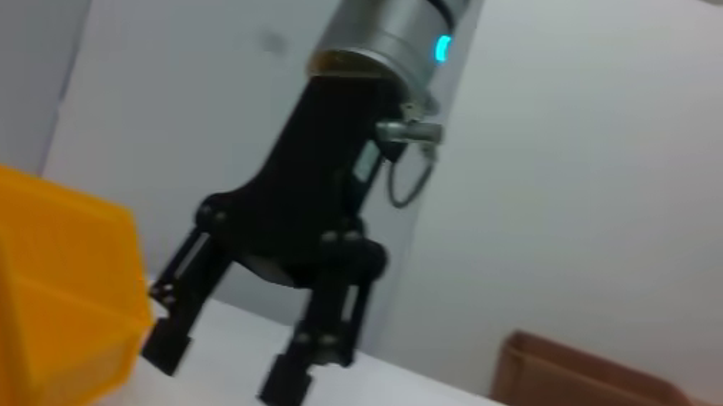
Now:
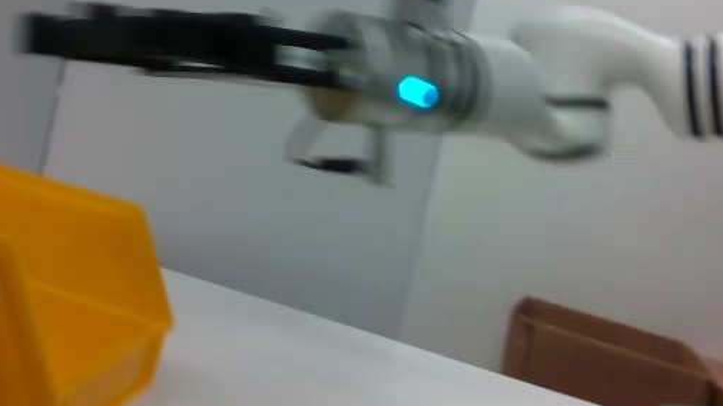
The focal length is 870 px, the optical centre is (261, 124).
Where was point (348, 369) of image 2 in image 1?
[324, 381]
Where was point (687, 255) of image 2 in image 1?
[680, 296]
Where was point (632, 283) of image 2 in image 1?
[623, 321]
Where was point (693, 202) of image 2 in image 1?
[688, 243]
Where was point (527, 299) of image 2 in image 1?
[518, 332]
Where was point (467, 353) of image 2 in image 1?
[456, 383]
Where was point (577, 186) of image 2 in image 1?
[573, 221]
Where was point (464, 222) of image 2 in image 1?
[459, 251]
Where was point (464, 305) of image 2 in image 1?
[455, 334]
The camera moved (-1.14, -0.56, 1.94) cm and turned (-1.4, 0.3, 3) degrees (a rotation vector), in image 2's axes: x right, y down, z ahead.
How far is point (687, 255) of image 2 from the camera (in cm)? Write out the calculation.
Match in image 1: (680, 296)
Lens distortion: small
With the camera's turn undone = (680, 296) rotated by (1.4, -0.3, -3) degrees = (680, 252)
Shift in x = 680 - 687 = -7 px, too small to triangulate
Depth by eye ~ 259.8 cm
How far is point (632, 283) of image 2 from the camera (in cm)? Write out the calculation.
Match in image 1: (623, 321)
Lens distortion: small
With the camera's turn undone = (623, 321) rotated by (1.4, -0.3, -3) degrees = (625, 279)
Shift in x = 625 - 632 = -7 px, too small to triangulate
Depth by eye ~ 261.8 cm
